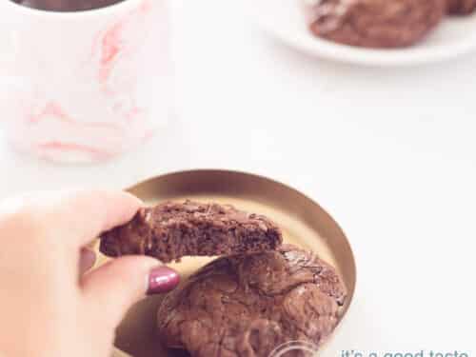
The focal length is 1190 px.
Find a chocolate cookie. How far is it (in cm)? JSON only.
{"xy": [191, 231], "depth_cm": 45.5}
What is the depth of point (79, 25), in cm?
50.3
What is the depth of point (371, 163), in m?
0.573
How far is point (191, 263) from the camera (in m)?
0.501
